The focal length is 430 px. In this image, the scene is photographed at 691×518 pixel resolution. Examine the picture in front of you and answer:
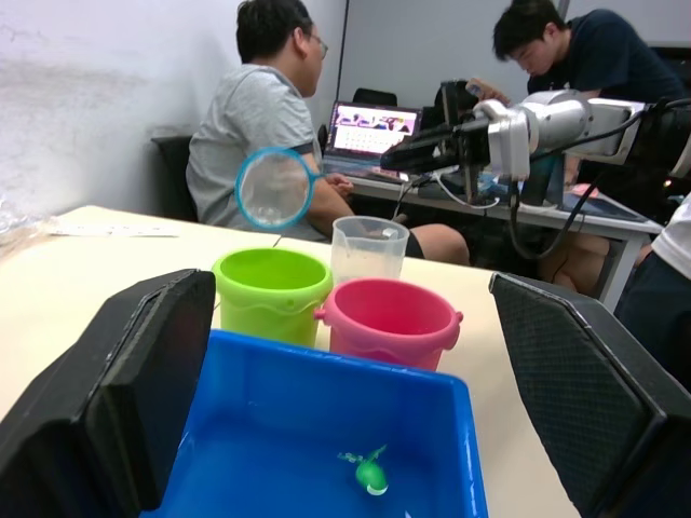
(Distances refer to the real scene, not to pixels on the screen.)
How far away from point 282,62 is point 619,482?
3.800 feet

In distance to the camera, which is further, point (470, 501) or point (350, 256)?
point (350, 256)

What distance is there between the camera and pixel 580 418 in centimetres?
6.6

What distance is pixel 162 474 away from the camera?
0.221 ft

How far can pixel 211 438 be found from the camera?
30.4 centimetres

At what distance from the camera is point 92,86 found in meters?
0.797

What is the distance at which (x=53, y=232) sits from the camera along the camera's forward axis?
0.664 meters

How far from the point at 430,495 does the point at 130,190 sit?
890mm

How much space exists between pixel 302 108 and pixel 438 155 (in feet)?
2.192

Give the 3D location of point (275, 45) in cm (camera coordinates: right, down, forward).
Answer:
(-16.5, -52.9, 105.4)

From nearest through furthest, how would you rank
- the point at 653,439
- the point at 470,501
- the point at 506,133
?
the point at 653,439
the point at 470,501
the point at 506,133

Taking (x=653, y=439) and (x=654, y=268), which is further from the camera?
(x=654, y=268)

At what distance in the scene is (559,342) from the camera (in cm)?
7.2

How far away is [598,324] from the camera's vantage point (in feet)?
0.222

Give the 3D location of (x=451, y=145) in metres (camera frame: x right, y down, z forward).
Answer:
(0.106, -0.110, 0.412)

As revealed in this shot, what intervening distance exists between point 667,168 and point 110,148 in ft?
2.999

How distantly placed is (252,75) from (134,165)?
1.088 feet

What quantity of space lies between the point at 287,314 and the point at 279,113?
0.715 m

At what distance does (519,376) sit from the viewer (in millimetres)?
87

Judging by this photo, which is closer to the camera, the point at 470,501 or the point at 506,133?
the point at 470,501

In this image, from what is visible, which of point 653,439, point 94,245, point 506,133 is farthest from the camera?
point 94,245

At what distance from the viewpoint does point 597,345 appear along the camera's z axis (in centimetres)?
6.4

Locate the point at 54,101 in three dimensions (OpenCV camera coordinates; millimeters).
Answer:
(-492, -269, 725)
